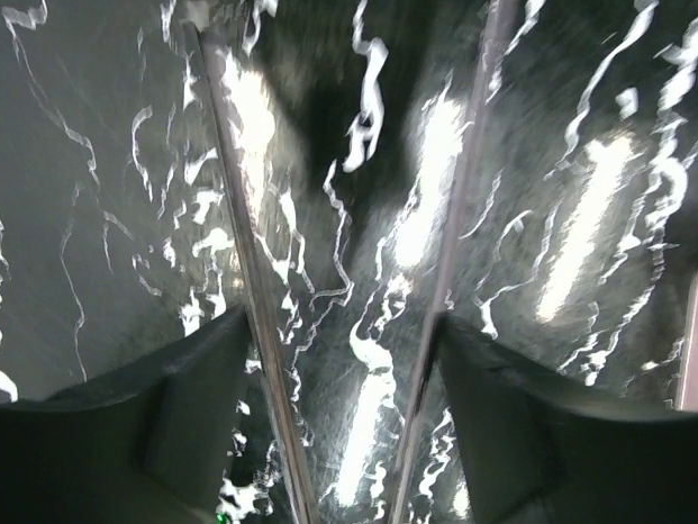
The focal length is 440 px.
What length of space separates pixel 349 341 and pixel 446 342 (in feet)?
0.350

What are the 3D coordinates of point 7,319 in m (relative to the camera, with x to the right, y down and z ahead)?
(-0.186, 0.032, 0.236)

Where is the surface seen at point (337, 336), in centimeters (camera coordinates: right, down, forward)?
(-0.6, 4.1, 23.8)

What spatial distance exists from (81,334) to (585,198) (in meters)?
0.270

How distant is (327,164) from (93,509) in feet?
0.521

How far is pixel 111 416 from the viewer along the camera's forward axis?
0.063 m

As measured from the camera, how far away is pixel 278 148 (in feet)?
0.639

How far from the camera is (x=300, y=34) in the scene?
0.574ft

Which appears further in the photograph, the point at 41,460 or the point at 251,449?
the point at 251,449

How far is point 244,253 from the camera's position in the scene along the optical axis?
218 millimetres

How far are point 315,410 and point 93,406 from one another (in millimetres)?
210

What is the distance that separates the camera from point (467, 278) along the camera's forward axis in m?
0.222

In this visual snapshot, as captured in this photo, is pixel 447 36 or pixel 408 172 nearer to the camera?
pixel 447 36

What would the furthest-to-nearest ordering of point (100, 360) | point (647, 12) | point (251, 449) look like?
point (251, 449) → point (100, 360) → point (647, 12)

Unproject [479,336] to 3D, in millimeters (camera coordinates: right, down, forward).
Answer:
(35, 20, 118)

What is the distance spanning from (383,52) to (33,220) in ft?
0.600

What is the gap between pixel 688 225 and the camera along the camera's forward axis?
0.683 ft

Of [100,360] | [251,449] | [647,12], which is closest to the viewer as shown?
[647,12]

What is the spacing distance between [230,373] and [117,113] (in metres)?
0.133

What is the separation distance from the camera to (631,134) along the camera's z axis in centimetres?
19.0

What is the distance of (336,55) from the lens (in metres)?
0.178

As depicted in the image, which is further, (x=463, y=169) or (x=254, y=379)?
(x=254, y=379)

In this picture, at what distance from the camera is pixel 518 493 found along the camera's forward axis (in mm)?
81
